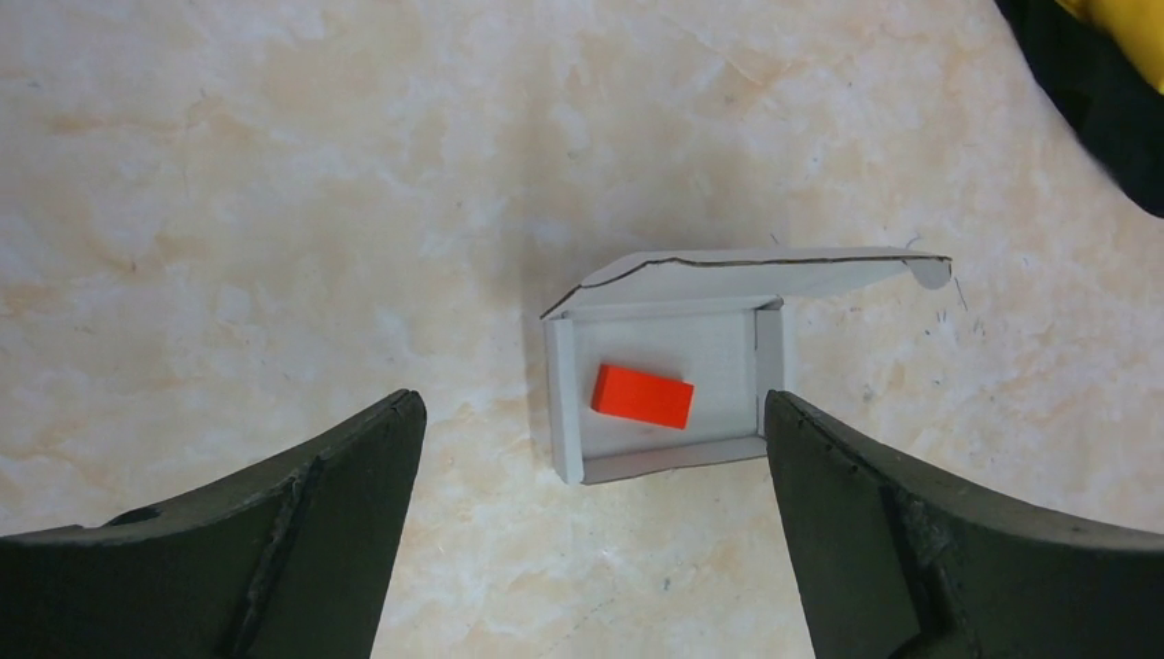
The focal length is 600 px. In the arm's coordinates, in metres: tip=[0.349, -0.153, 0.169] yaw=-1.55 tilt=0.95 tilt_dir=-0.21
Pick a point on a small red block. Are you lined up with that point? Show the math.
Small red block: pixel (640, 397)
Spot straight below the gripper: (497, 380)
Gap right in the picture ~ 0.071 m
Gap up in the picture ~ -0.008 m
Picture right, in the arm's axes = (cos(yaw), sin(yaw)) = (cos(-1.55), sin(-1.55)) = (0.021, -1.000)
Picture up, in the arm's axes = (-sin(yaw), cos(yaw)) = (1.000, 0.021)
Move = gap right * picture right + gap up * picture up = 0.071 * (0.021, -1.000) + (-0.008) * (1.000, 0.021) = (-0.007, -0.071) m
New position = tip + move = (0.349, -0.153) + (-0.007, -0.071) = (0.342, -0.224) m
Distance to move = sqrt((-0.007)**2 + (-0.071)**2) = 0.071 m
Lined up (within 0.02 m)? 0.071 >= 0.02, so no
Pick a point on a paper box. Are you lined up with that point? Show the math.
Paper box: pixel (677, 315)
Spot straight below the gripper: (497, 380)
Gap right in the picture ~ 0.098 m
Gap up in the picture ~ 0.035 m
Picture right, in the arm's axes = (cos(yaw), sin(yaw)) = (cos(-1.55), sin(-1.55)) = (0.021, -1.000)
Picture up, in the arm's axes = (-sin(yaw), cos(yaw)) = (1.000, 0.021)
Move = gap right * picture right + gap up * picture up = 0.098 * (0.021, -1.000) + 0.035 * (1.000, 0.021) = (0.037, -0.097) m
New position = tip + move = (0.349, -0.153) + (0.037, -0.097) = (0.386, -0.250) m
Distance to move = sqrt(0.037**2 + (-0.097)**2) = 0.104 m
Lined up (within 0.02 m)? 0.104 >= 0.02, so no
